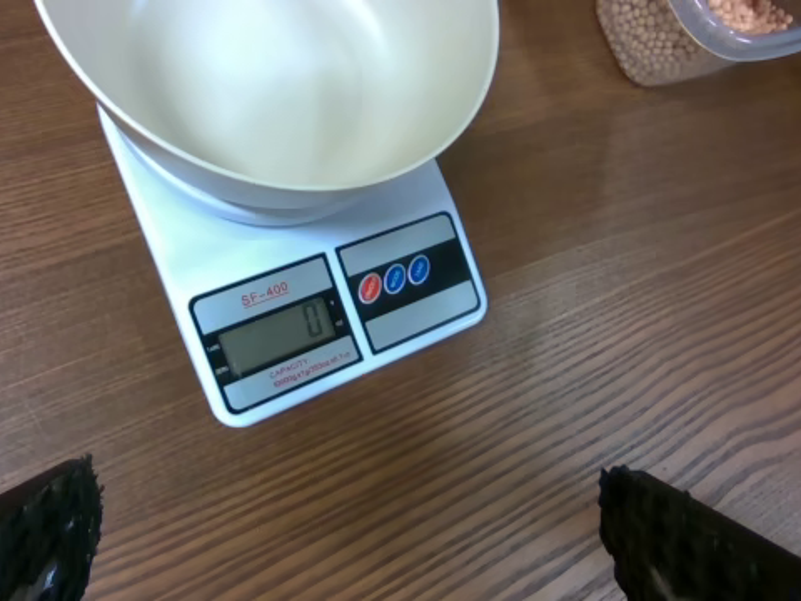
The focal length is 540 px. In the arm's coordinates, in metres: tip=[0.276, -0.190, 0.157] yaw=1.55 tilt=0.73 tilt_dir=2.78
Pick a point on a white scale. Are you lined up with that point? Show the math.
White scale: pixel (307, 301)
Where the gripper would land if lowered vertically: (257, 449)
Error right in the picture ≈ 0.018 m
Error up in the picture ≈ 0.068 m
Picture right, in the arm's axes = (cos(yaw), sin(yaw)) = (cos(1.55), sin(1.55)) = (0.021, 1.000)
Picture up, in the arm's axes = (-sin(yaw), cos(yaw)) = (-1.000, 0.021)
Move = error right × picture right + error up × picture up = 0.018 × (0.021, 1.000) + 0.068 × (-1.000, 0.021) = (-0.068, 0.019) m
Target = tip + move = (0.276, -0.190) + (-0.068, 0.019) = (0.208, -0.171) m
Length of the move = √((-0.068)² + 0.019²) = 0.071 m
Lined up (within 0.02 m)? 0.071 ≥ 0.02, so no
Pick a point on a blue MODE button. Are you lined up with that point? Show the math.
Blue MODE button: pixel (419, 266)
Where the gripper would land if lowered vertically: (257, 449)
Error right in the picture ≈ 0.074 m
Error up in the picture ≈ 0.092 m
Picture right, in the arm's axes = (cos(yaw), sin(yaw)) = (cos(1.55), sin(1.55)) = (0.021, 1.000)
Picture up, in the arm's axes = (-sin(yaw), cos(yaw)) = (-1.000, 0.021)
Move = error right × picture right + error up × picture up = 0.074 × (0.021, 1.000) + 0.092 × (-1.000, 0.021) = (-0.090, 0.076) m
Target = tip + move = (0.276, -0.190) + (-0.090, 0.076) = (0.186, -0.114) m
Length of the move = √((-0.090)² + 0.076²) = 0.118 m
Lined up (within 0.02 m)? 0.118 ≥ 0.02, so no
